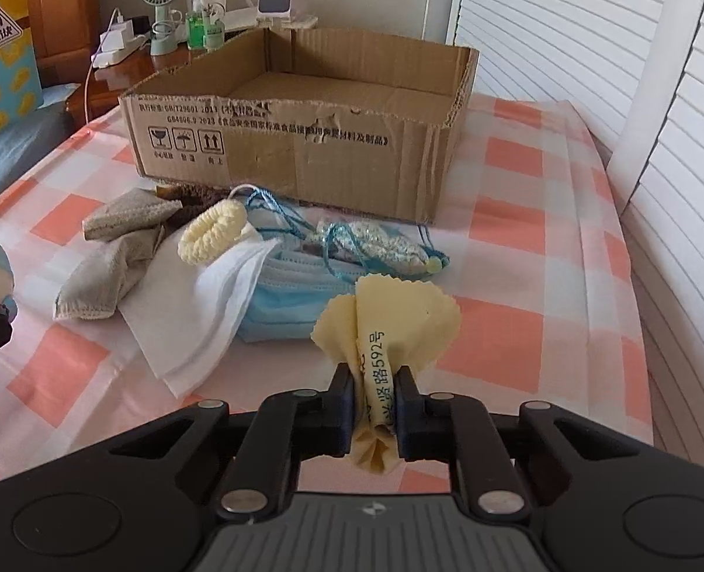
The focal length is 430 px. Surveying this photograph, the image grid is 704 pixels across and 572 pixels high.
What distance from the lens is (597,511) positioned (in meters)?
0.049

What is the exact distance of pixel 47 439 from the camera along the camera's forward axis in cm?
17.3

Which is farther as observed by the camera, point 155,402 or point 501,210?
point 501,210

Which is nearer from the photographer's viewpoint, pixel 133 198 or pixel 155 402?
pixel 155 402

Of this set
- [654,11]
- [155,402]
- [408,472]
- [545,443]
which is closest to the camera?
[545,443]

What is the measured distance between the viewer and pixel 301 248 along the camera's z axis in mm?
242

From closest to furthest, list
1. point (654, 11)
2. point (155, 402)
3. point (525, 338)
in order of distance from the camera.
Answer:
point (155, 402)
point (525, 338)
point (654, 11)

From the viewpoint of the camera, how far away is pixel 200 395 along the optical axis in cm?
20.1

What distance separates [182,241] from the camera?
241mm

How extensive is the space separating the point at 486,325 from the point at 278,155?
17.2 cm

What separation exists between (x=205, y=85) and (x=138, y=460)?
408mm

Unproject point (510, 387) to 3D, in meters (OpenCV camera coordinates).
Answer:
(0.080, 0.052, 0.207)

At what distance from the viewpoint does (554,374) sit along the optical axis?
0.213 m

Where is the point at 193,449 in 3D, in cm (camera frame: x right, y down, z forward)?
(-2.8, 2.8, 6.9)

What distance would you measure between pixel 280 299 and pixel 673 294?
0.341 m

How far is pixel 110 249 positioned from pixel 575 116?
0.530 m

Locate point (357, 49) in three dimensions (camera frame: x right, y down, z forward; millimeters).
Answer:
(3, -265, 440)

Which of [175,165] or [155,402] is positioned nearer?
[155,402]

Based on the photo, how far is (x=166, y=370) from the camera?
0.669 ft

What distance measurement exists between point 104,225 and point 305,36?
0.337 meters

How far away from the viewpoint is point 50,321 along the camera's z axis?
22.7 cm

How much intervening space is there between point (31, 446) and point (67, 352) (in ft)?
0.203

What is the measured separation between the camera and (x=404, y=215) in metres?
0.289
